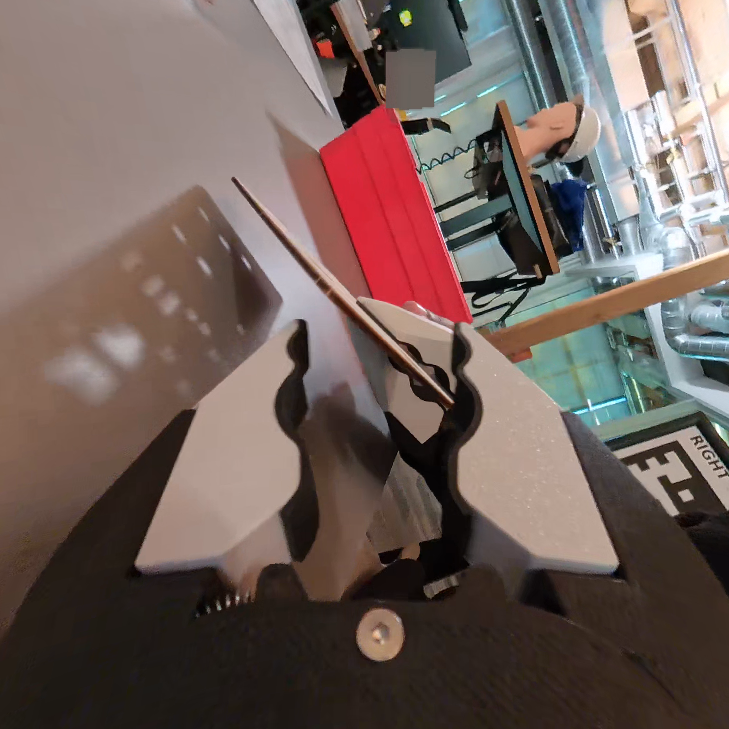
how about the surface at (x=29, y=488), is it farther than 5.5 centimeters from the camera yes
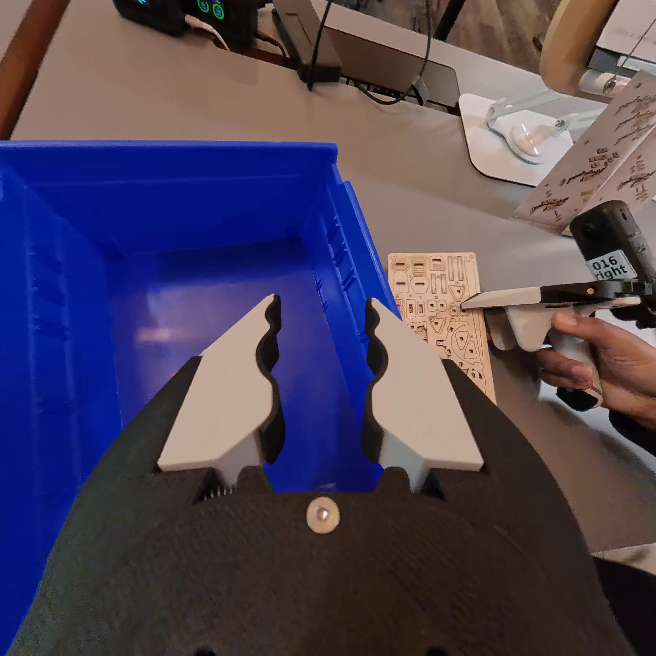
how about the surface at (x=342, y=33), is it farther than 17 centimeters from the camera yes
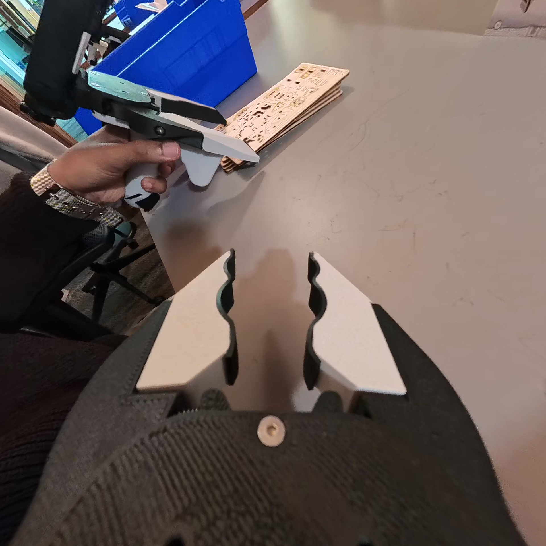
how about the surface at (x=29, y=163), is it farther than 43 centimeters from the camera yes
